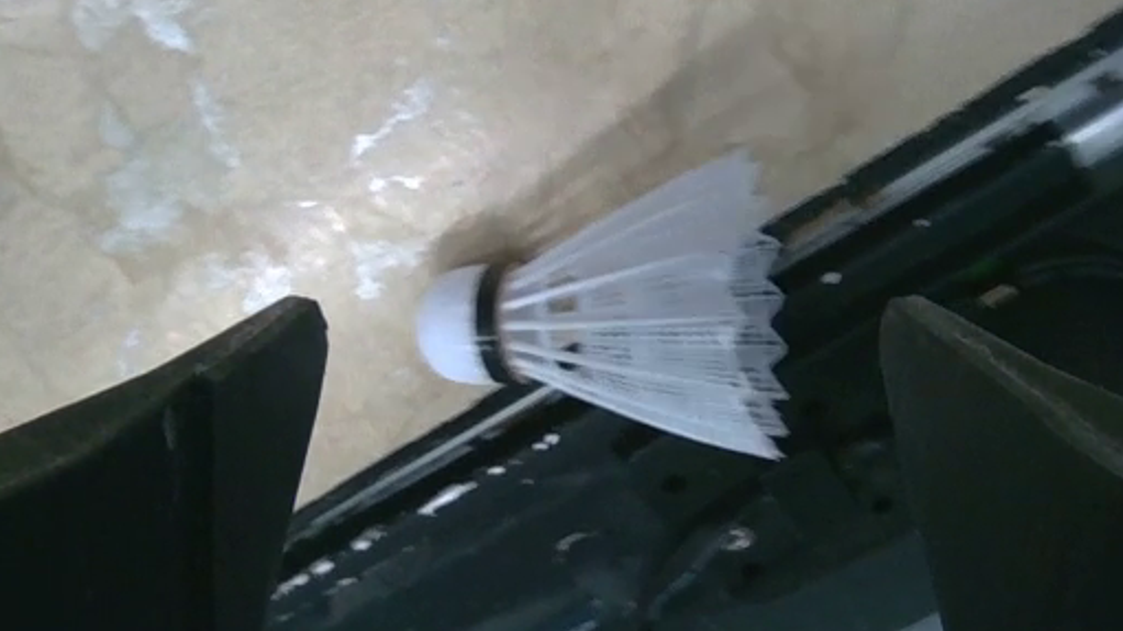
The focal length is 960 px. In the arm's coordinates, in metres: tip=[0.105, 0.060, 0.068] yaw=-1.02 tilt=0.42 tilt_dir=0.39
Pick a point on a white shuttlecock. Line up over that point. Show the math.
White shuttlecock: pixel (625, 324)
Where the gripper would land: (585, 145)
Offset right in the picture ~ 0.006 m
Offset up in the picture ~ -0.025 m
Picture right, in the arm's axes = (cos(yaw), sin(yaw)) = (cos(-1.02), sin(-1.02)) = (0.523, -0.852)
Picture up, in the arm's axes = (-sin(yaw), cos(yaw)) = (0.852, 0.523)
Move = offset right * picture right + offset up * picture up = 0.006 * (0.523, -0.852) + (-0.025) * (0.852, 0.523) = (-0.018, -0.018) m
Target = tip + move = (0.105, 0.060) + (-0.018, -0.018) = (0.087, 0.042) m
Length of the move = sqrt((-0.018)**2 + (-0.018)**2) = 0.025 m
Lined up to begin with (within 0.02 m)? 0.025 >= 0.02, so no
